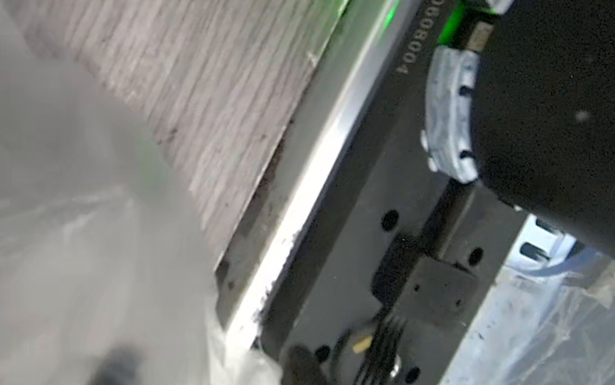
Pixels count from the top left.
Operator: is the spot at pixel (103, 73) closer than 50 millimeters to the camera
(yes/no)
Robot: No.
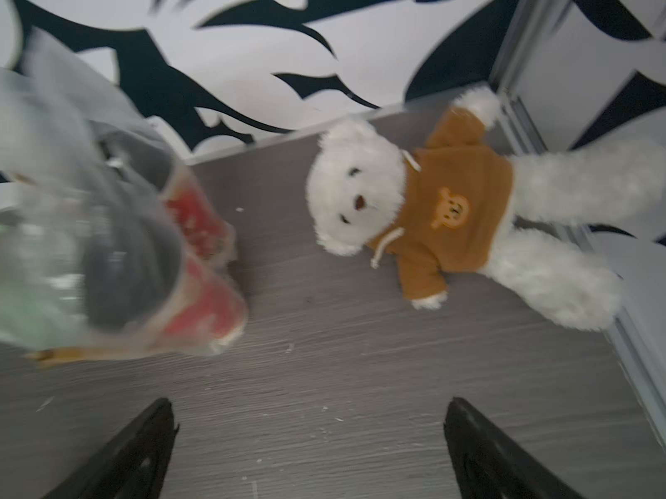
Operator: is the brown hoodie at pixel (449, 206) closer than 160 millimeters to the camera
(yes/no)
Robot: No.
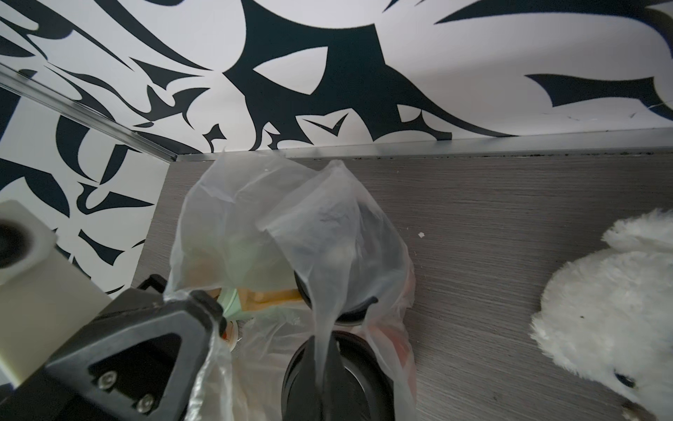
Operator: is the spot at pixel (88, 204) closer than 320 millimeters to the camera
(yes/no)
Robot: No.
